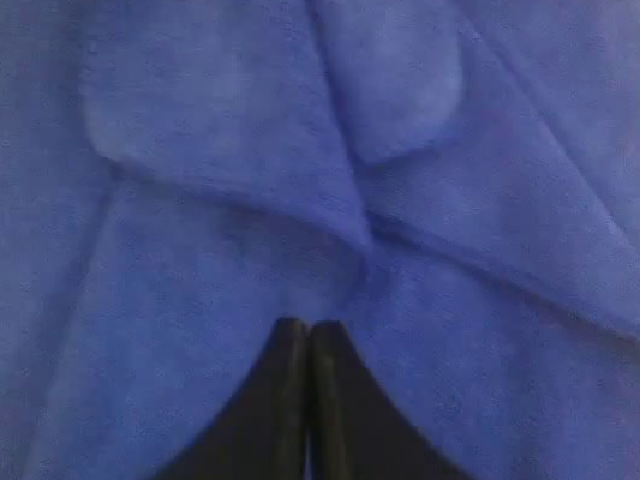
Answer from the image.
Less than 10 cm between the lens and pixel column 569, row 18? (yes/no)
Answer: No.
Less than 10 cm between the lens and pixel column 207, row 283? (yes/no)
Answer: No.
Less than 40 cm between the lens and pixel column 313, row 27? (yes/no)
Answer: Yes.
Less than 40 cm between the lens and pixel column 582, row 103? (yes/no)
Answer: Yes.
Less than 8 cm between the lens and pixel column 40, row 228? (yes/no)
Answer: No.
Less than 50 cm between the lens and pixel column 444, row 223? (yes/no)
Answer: Yes.
